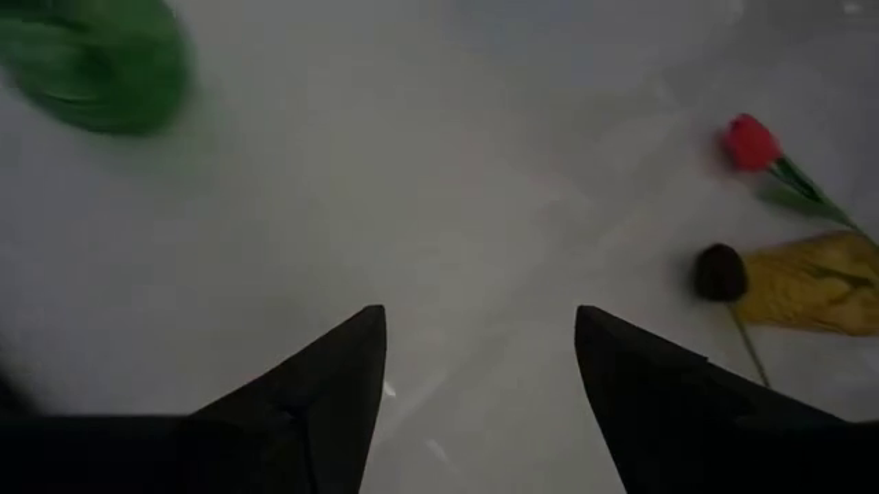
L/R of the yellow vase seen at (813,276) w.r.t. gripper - Right
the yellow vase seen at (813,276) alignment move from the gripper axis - 23.7cm to the right and 6.0cm down
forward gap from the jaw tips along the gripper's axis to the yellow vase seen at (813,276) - 17.5cm
